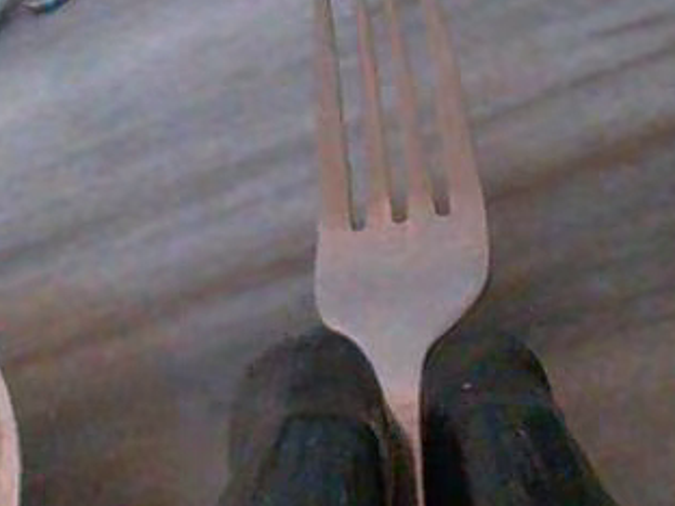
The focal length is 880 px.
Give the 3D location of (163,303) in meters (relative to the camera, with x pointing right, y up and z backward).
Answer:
(-0.034, -0.010, -0.166)

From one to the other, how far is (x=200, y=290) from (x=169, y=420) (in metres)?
0.029

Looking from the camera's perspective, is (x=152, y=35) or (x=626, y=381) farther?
(x=152, y=35)

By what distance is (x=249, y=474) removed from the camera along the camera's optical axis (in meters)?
0.070

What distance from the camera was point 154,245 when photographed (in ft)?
0.593

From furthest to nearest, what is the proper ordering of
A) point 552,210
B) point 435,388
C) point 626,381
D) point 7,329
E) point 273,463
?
point 7,329
point 552,210
point 626,381
point 435,388
point 273,463

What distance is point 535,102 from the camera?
6.28 inches

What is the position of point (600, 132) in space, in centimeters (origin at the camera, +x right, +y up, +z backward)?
(4.4, 2.0, -14.8)

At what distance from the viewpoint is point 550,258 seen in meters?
0.131

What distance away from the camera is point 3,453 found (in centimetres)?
10.6

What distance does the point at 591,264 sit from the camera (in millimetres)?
128

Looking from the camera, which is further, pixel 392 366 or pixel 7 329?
pixel 7 329

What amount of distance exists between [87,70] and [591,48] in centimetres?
15.3

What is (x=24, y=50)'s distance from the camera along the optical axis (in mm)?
289

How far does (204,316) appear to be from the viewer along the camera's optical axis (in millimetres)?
157

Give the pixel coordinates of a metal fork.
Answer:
(392, 230)

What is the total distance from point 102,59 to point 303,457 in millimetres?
214

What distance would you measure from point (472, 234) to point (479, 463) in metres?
0.061
